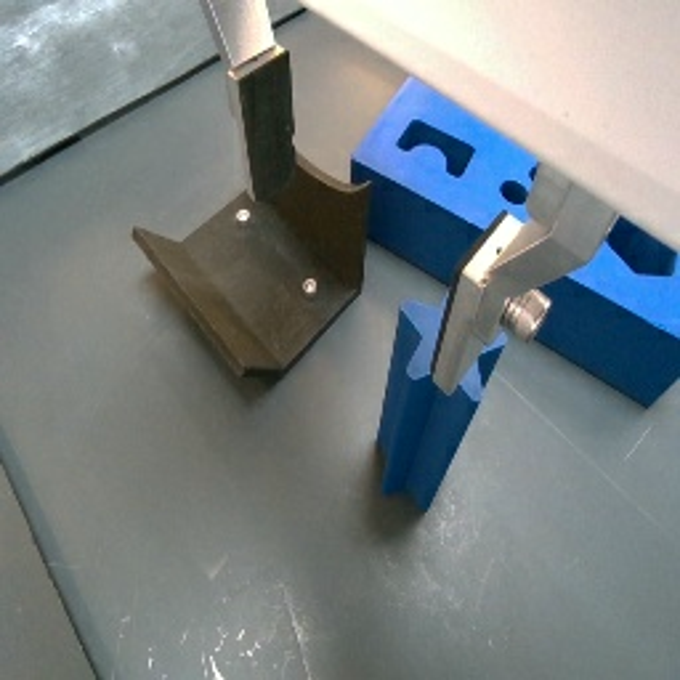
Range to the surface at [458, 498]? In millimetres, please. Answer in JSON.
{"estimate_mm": 238}
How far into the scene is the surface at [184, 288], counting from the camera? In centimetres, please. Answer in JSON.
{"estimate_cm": 25.7}
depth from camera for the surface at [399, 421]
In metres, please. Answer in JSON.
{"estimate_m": 0.181}
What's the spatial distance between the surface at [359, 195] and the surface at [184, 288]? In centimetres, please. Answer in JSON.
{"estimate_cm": 11.6}
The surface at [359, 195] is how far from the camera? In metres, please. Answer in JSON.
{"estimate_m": 0.246}
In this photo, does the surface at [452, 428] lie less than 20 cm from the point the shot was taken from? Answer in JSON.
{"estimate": true}
